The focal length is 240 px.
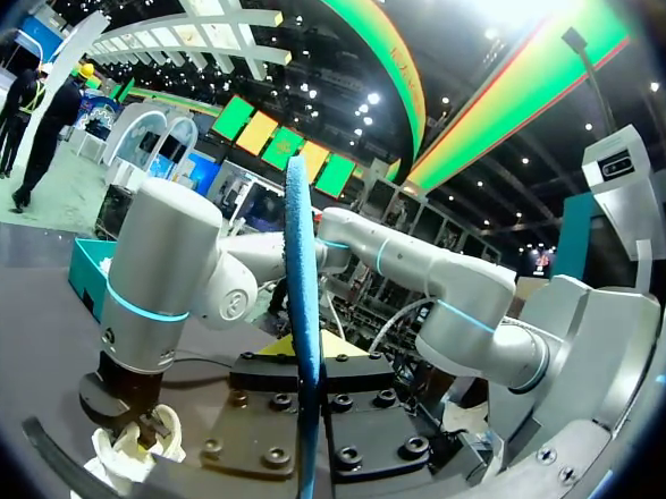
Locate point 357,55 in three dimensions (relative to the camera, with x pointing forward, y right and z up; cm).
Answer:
(344.2, 52.3, 368.0)

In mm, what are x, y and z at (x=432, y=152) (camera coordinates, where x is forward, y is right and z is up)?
(4970, 2362, 2252)

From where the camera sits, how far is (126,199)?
1854 mm

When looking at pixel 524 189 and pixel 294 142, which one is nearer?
pixel 524 189

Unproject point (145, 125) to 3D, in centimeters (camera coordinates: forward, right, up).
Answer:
(405.8, -468.7, 312.3)

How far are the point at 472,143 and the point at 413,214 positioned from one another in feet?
10.38

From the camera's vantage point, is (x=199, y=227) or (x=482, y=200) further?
(x=482, y=200)

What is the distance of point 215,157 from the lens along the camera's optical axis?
6.41 meters

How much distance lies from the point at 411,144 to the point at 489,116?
233.3cm

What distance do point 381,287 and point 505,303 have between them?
2168 millimetres

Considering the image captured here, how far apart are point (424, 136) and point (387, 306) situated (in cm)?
491.1

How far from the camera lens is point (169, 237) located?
0.16 m

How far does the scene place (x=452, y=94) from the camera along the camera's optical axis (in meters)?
3.83

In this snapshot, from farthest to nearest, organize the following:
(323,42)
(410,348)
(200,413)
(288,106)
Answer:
(288,106) > (323,42) > (410,348) > (200,413)

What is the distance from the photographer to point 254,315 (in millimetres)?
2966

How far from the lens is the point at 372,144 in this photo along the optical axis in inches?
262.64

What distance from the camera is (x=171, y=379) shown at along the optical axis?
1.374 ft

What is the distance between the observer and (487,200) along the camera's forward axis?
6.08m

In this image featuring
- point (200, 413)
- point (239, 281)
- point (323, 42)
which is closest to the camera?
point (239, 281)

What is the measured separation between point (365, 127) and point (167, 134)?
523.1 cm

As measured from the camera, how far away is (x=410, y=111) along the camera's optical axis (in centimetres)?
416.4

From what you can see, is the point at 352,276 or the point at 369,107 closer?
the point at 352,276

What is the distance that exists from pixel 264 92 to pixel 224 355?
763.9cm
